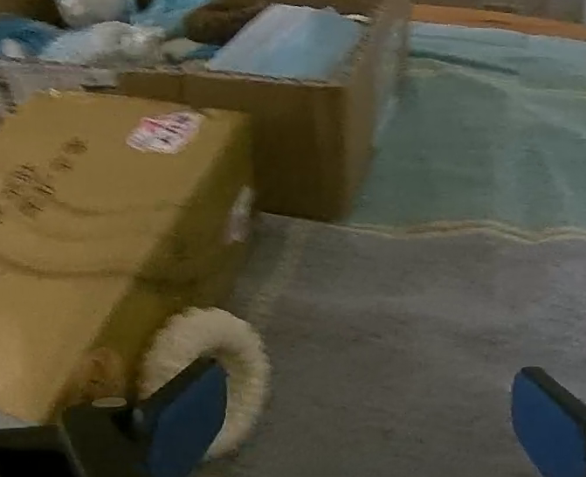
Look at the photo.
As the crow flies, the point at x=517, y=135 to the gold box at x=42, y=236 is 0.217 m.
Looking at the point at x=32, y=370 and the point at x=507, y=252, the camera sits closer to the point at x=32, y=370.
Of the point at x=267, y=357 and the gold box at x=42, y=236, the one farther from the camera is the point at x=267, y=357.
Measured from the camera, the point at x=312, y=395 is 0.198 m away.
The point at x=517, y=135 appears at a camera distance of 0.291 m.
